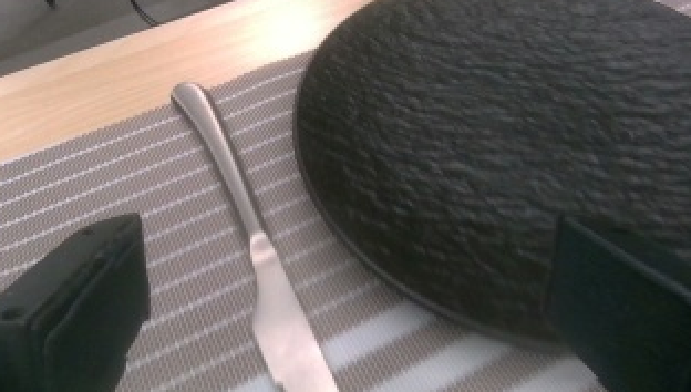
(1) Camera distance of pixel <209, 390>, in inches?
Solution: 6.6 inches.
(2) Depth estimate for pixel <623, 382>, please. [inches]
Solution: 3.2 inches.
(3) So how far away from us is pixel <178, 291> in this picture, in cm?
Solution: 18.9 centimetres.
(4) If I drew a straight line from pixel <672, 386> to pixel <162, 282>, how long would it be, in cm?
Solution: 17.0 centimetres.
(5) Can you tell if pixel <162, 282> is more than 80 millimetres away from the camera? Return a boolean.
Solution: True
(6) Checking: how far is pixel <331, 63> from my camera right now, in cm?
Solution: 23.4 centimetres.
